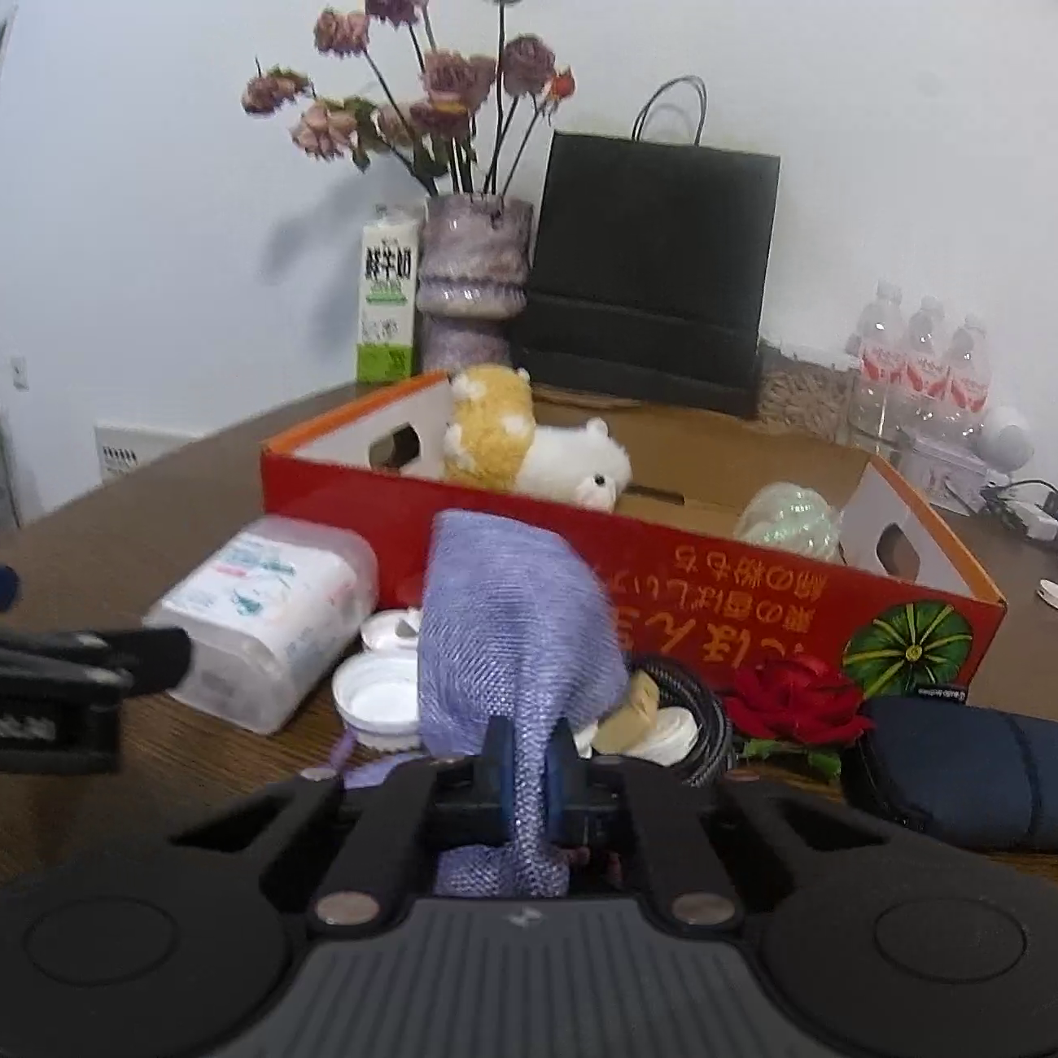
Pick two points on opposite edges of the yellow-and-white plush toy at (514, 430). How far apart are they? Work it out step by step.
Physical size ≈ 11.4 cm
Edges: (451, 419), (625, 452)
Apparent size = √((625 − 451)² + (452 − 419)²) = 177 px
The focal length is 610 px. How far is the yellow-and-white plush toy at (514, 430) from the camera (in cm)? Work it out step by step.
Distance from the camera = focal length × physical size / apparent size = 610 × 11.4 / 177 = 39.3 cm
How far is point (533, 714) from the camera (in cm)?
12.4
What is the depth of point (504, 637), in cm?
14.2
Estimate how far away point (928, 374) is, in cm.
56.6
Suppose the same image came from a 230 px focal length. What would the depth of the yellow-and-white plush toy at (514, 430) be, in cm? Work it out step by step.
Distance from the camera = focal length × physical size / apparent size = 230 × 11.4 / 177 = 14.8 cm
